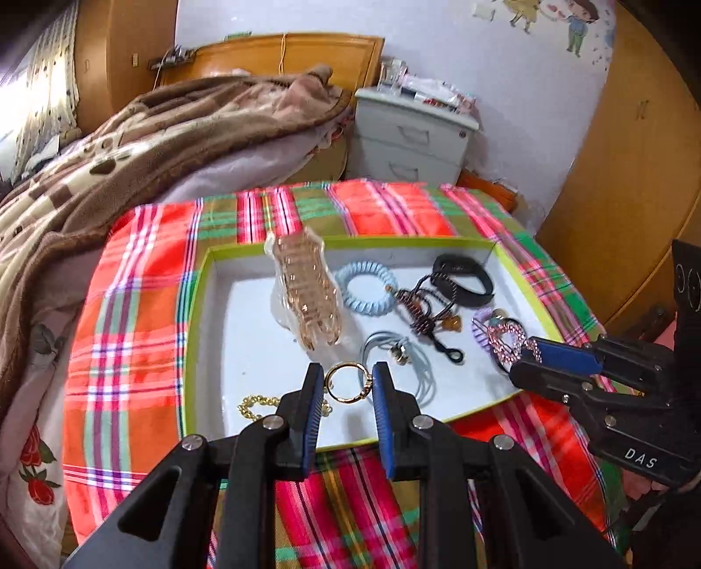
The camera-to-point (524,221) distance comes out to one thousand one hundred seventy-nine millimetres.
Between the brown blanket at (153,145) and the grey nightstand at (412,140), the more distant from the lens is the grey nightstand.
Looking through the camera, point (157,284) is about one hundred ninety-four millimetres away.
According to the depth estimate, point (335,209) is two hundred seventy-nine millimetres from the camera.
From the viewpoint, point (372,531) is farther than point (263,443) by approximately forty-four millimetres.
